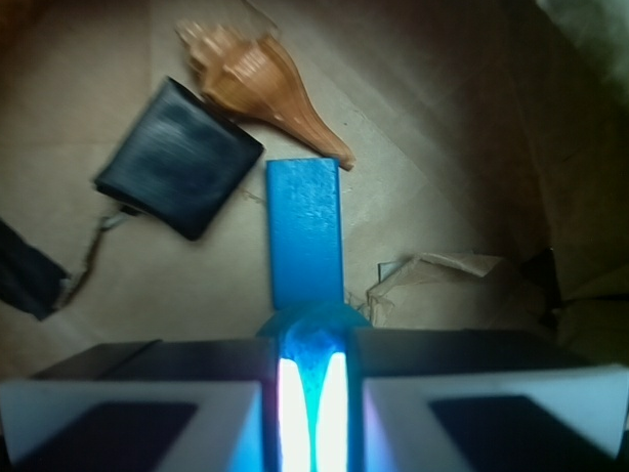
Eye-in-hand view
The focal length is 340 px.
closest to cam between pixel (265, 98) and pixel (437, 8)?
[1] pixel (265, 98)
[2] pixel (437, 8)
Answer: [1]
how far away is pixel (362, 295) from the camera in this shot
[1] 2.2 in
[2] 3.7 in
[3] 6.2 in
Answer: [3]
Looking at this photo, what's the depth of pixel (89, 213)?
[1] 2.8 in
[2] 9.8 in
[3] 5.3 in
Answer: [3]
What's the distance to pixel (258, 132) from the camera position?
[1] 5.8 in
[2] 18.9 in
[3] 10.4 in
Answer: [1]
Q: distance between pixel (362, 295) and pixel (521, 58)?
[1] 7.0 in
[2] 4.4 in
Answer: [2]
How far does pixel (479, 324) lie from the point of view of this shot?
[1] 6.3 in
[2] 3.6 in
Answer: [1]
